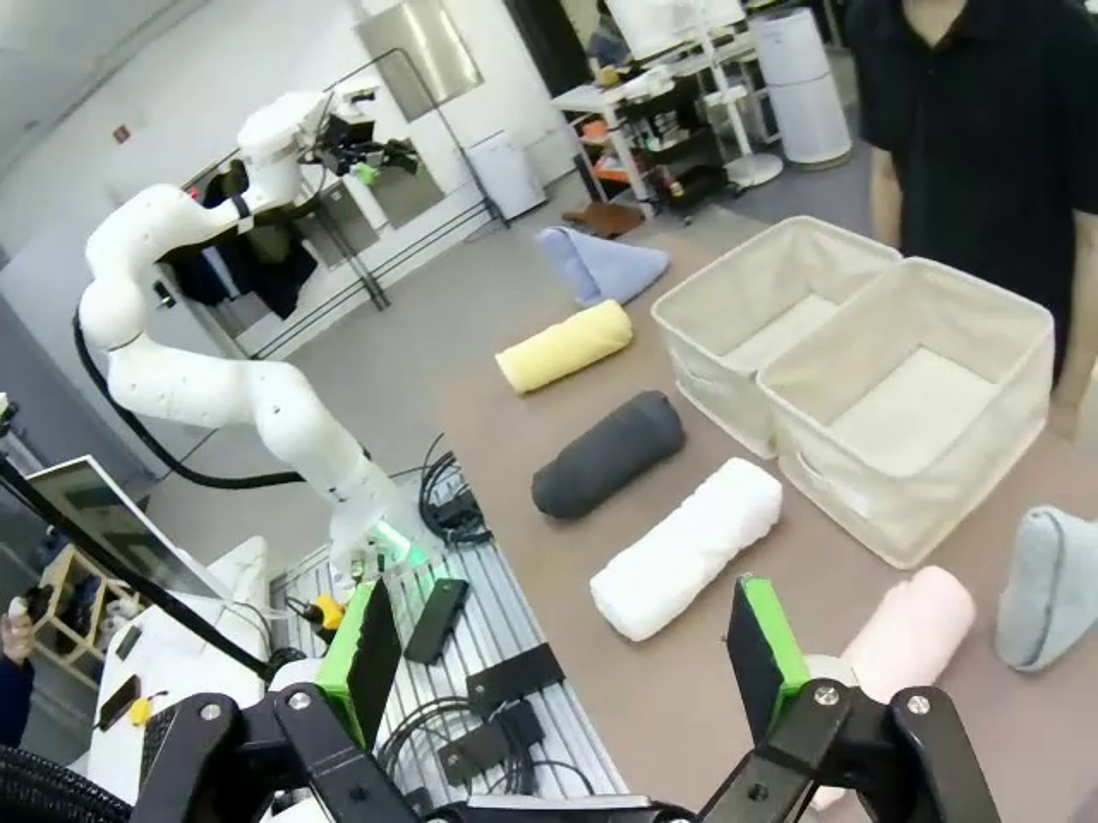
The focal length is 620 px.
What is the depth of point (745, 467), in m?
0.628
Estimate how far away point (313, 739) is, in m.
0.084
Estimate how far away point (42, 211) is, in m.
2.865
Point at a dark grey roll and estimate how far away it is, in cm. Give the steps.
Location: (639, 436)
Opposite edges: (537, 506), (675, 411)
Size in the image = sqrt((675 - 537)^2 + (506 - 411)^2) = 168 px
True size ≈ 20.8 cm
Distance from the camera = focal length * true size / size in the image = 620 * 20.8 / 168 = 76.8 cm
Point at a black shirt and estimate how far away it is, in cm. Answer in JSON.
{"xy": [985, 115], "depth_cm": 53.0}
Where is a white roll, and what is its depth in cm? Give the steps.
Location: (645, 587)
Opposite edges: (607, 619), (773, 478)
Size in the image = sqrt((773 - 607)^2 + (619 - 478)^2) = 218 px
True size ≈ 22.0 cm
Distance from the camera = focal length * true size / size in the image = 620 * 22.0 / 218 = 62.6 cm
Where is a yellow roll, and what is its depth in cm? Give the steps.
Location: (596, 333)
Opposite edges: (506, 378), (627, 317)
Size in the image = sqrt((627 - 506)^2 + (378 - 317)^2) = 136 px
True size ≈ 21.3 cm
Distance from the camera = focal length * true size / size in the image = 620 * 21.3 / 136 = 97.1 cm
